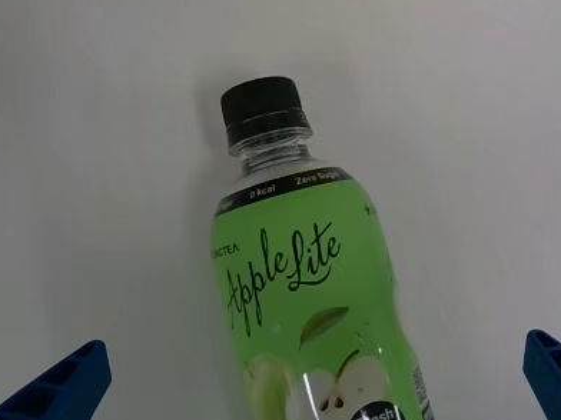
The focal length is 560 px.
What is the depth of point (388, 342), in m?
0.185
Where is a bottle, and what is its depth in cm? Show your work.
Pixel: (332, 363)
Edge pixels: (246, 394), (412, 350)
Size in pixels = sqrt((412 - 246)^2 + (394 - 350)^2) = 172 px
True size: about 5.8 cm
Depth = focal length * true size / size in pixels = 560 * 5.8 / 172 = 18.9 cm
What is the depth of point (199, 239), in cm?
23.1
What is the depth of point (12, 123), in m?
0.220
